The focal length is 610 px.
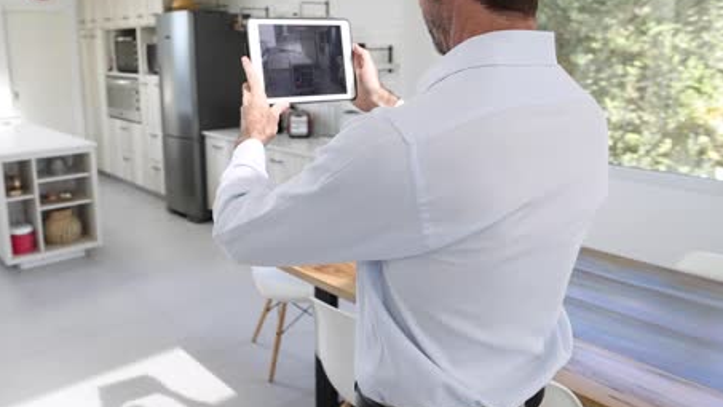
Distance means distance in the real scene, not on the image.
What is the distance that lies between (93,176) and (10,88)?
10.4ft

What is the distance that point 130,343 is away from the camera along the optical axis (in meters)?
3.09

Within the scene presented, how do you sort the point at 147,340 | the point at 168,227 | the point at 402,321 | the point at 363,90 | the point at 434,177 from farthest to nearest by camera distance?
the point at 168,227 > the point at 147,340 > the point at 363,90 > the point at 402,321 > the point at 434,177

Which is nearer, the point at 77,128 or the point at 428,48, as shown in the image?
the point at 428,48

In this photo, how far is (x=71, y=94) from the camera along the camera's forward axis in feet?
23.1

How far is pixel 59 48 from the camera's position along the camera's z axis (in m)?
6.86

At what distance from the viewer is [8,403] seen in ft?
8.41

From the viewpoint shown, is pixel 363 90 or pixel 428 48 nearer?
pixel 363 90

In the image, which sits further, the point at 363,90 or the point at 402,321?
the point at 363,90

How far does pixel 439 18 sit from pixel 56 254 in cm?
411

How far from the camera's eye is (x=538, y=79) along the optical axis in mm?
815

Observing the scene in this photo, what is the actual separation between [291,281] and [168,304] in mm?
1267

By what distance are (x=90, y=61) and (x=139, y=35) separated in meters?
1.50

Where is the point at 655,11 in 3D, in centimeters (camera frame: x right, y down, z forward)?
(150, -98, 315)

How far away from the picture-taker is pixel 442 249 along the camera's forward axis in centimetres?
80

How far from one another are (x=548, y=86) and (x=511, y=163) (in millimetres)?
134

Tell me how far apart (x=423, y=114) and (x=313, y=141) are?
390cm

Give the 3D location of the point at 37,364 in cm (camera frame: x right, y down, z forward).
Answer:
(-155, 77, 287)

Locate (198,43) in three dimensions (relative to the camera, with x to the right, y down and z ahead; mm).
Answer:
(-1336, -1307, 4839)

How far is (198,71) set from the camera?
16.0 feet

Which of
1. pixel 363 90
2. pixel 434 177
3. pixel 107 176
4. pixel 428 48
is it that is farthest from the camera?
pixel 107 176

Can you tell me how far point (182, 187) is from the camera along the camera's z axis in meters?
5.25

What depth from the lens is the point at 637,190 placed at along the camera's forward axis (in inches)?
128
